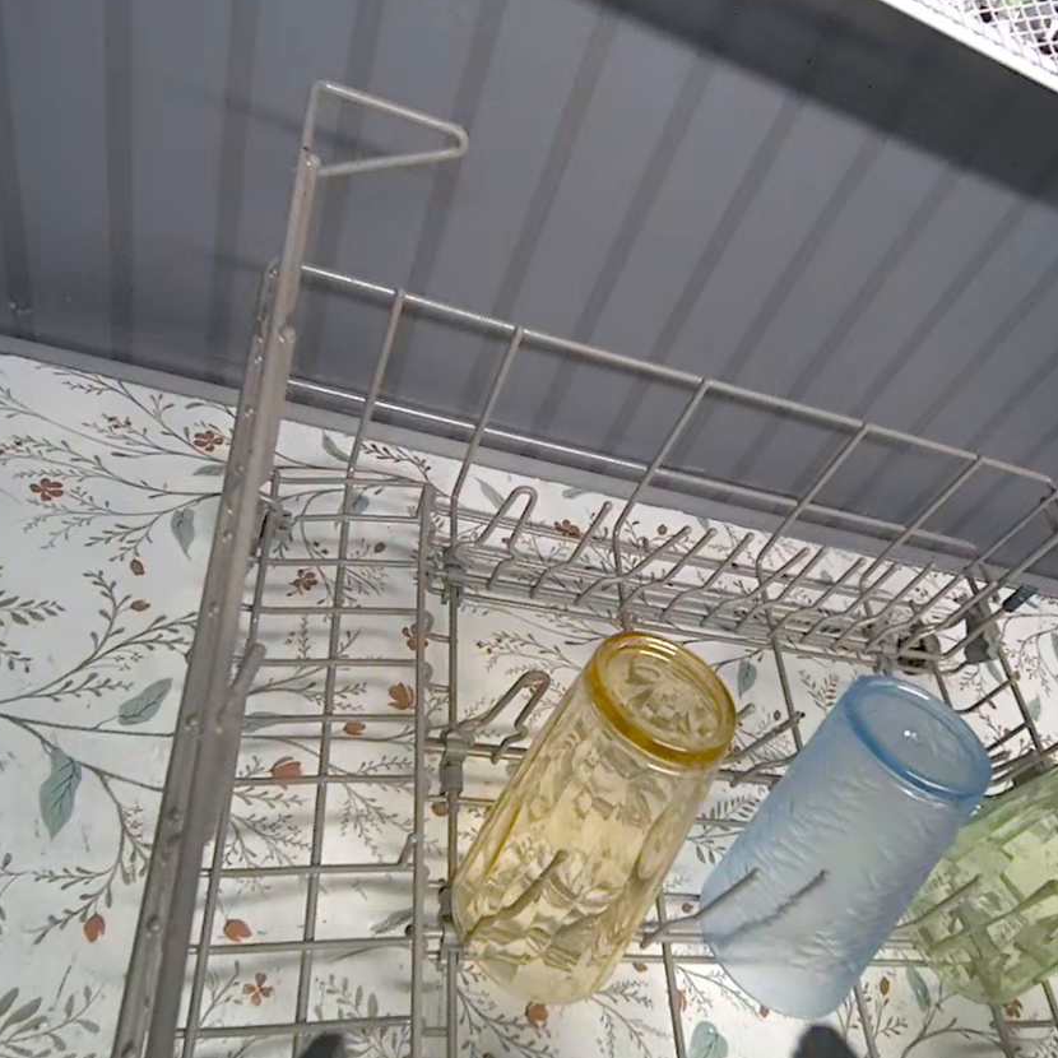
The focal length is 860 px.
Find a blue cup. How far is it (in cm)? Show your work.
Pixel: (804, 898)
Edges: (741, 987), (943, 704)
Size in the image = √((943 − 741)² + (987 − 704)²) = 348 px
Real size ≈ 15.2 cm
Distance = focal length × real size / size in the image = 860 × 15.2 / 348 = 37.6 cm
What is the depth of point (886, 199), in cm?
52.1
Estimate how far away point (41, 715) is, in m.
0.402
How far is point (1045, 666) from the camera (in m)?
0.721
